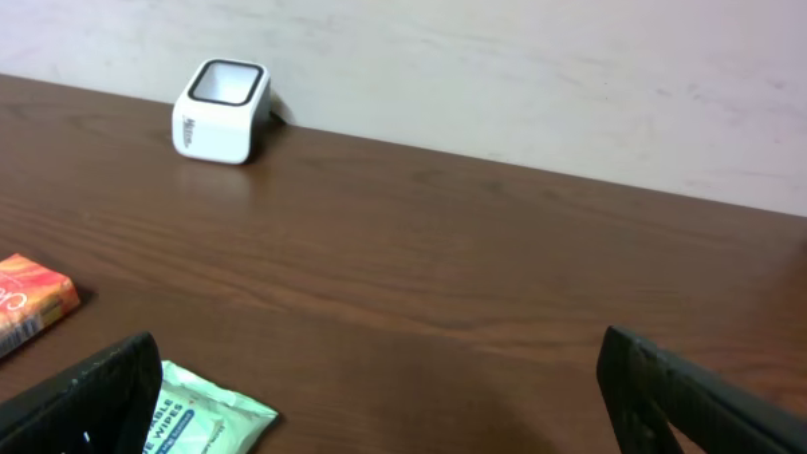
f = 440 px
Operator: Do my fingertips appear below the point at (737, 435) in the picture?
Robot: no
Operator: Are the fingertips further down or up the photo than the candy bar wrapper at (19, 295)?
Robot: down
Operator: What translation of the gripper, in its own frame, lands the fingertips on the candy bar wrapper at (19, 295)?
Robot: 0.216 meters left / 0.084 meters down / 0.143 meters forward
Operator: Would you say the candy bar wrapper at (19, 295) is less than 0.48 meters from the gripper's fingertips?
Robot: yes
